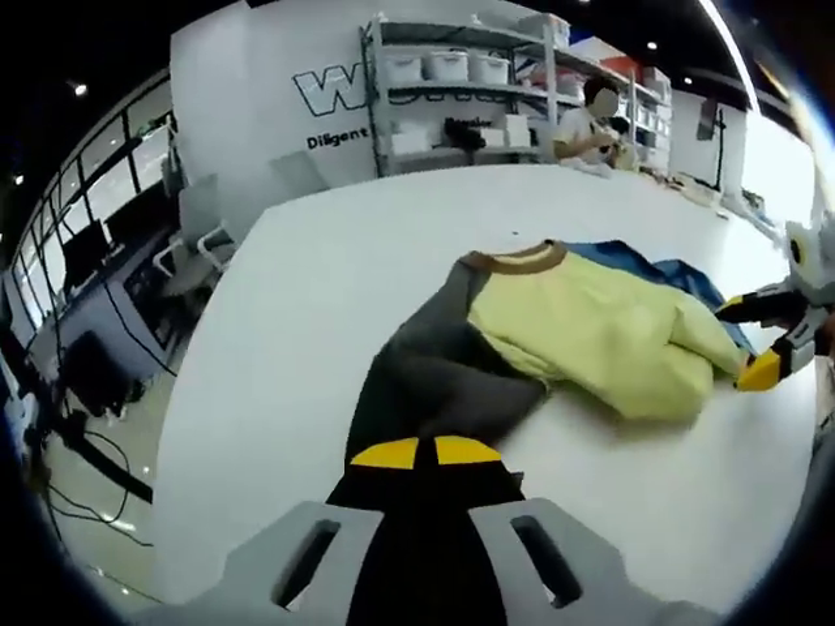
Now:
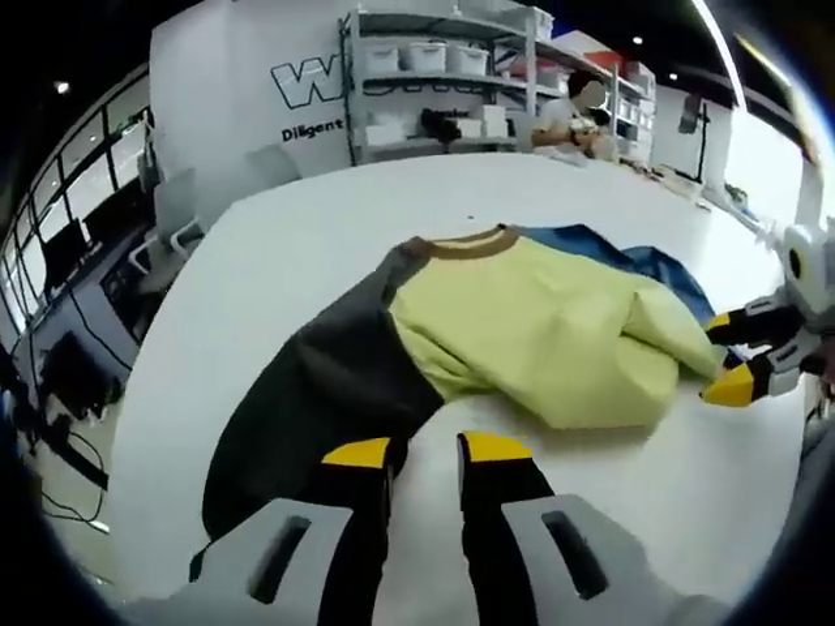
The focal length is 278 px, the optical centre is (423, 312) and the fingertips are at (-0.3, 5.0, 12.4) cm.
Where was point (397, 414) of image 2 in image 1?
[491, 414]
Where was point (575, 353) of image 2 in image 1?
[632, 357]
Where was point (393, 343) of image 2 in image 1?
[483, 351]
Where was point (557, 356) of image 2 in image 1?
[619, 359]
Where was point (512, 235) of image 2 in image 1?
[559, 250]
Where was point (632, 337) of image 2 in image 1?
[675, 344]
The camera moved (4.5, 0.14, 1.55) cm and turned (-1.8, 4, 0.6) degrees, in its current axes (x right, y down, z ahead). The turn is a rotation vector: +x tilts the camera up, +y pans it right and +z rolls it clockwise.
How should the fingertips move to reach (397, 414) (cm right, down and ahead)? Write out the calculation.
Same point in image 1: (491, 414)
Lens distortion: too large to triangulate
Depth by eye ≈ 15.3 cm
Right of the camera ≈ -1.5 cm
Down from the camera ≈ 5.9 cm
Offset = (right, down, depth) - fingertips = (-1.5, 5.9, 15.3) - (-0.3, 5.0, 12.4) = (-1.2, 0.9, 2.9) cm
If I closed now, would that point be between the fingertips? no
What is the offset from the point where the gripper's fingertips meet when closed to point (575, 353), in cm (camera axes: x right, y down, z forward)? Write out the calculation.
Same point in image 1: (632, 357)
Lens distortion: too large to triangulate
Depth by eye ≈ 13.4 cm
Right of the camera ≈ 8.2 cm
Down from the camera ≈ 2.2 cm
Offset = (right, down, depth) - fingertips = (8.2, 2.2, 13.4) - (-0.3, 5.0, 12.4) = (8.5, -2.8, 1.0) cm
If I closed now, would that point be between the fingertips? no
